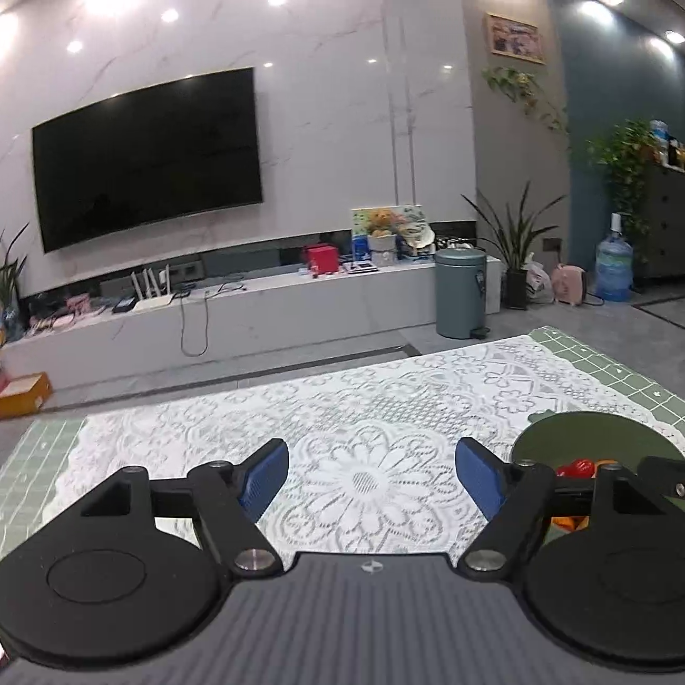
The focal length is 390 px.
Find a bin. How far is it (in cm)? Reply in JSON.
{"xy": [462, 293], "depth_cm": 177.2}
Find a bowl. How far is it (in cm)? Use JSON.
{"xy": [596, 435], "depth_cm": 38.9}
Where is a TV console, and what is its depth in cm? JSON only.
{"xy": [264, 311], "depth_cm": 176.9}
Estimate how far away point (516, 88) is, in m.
1.91
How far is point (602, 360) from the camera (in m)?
0.67
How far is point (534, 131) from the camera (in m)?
2.04
